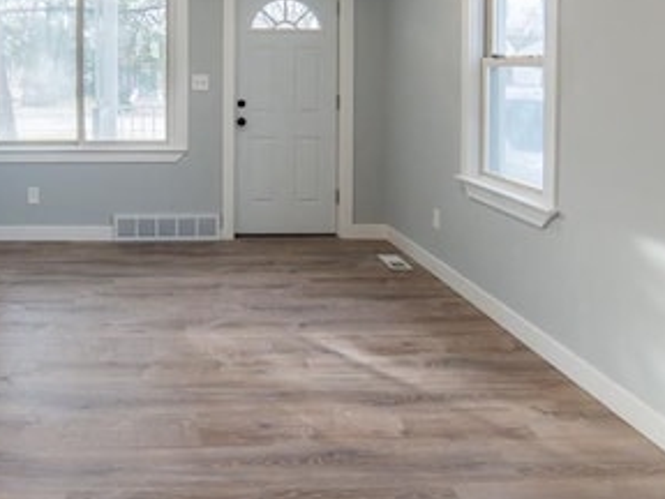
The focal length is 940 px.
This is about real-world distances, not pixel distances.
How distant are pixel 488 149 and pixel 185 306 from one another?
1804 millimetres

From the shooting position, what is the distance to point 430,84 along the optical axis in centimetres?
589

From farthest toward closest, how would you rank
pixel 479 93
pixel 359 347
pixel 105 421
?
pixel 479 93
pixel 359 347
pixel 105 421

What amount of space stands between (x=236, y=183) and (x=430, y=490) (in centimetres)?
451

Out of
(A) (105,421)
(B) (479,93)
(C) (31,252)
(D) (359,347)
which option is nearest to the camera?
(A) (105,421)

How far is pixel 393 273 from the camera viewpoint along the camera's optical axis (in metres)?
5.94

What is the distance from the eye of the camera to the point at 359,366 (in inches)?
159

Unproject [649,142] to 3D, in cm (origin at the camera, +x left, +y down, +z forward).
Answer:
(-105, -36, 331)

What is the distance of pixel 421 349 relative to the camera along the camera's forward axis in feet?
14.1

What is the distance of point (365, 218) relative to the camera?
7.20 metres

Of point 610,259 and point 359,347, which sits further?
point 359,347

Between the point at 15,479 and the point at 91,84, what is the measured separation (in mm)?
4565

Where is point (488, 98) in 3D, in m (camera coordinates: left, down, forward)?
(-0.80, -0.79, 5.06)

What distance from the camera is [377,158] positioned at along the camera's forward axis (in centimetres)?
714

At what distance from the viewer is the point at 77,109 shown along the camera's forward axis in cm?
683

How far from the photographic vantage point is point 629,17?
11.3 feet

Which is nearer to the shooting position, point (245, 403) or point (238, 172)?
point (245, 403)

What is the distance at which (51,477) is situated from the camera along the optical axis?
280 centimetres

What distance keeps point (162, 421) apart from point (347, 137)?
4120 millimetres

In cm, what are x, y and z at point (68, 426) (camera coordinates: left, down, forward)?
(92, 61, 321)

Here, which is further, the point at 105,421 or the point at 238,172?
the point at 238,172

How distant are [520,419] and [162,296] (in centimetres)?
236

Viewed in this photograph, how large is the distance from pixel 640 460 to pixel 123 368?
198cm
